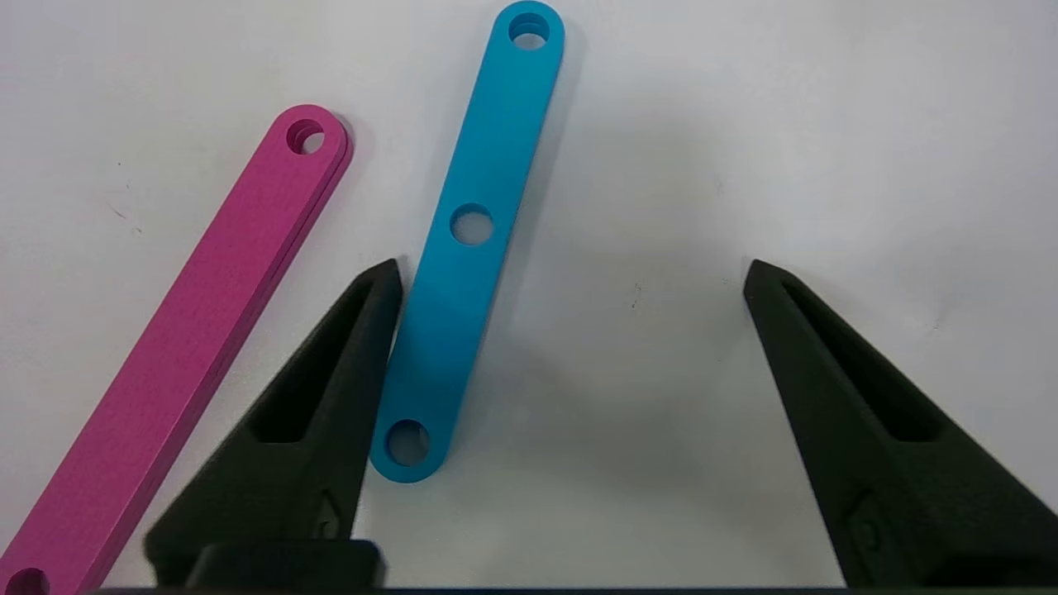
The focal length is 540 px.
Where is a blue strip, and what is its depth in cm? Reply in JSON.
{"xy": [453, 287], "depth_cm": 12.1}
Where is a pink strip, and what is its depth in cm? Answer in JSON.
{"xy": [83, 519], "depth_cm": 11.2}
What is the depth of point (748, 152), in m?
0.136
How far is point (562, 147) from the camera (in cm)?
13.5
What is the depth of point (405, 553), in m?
0.120
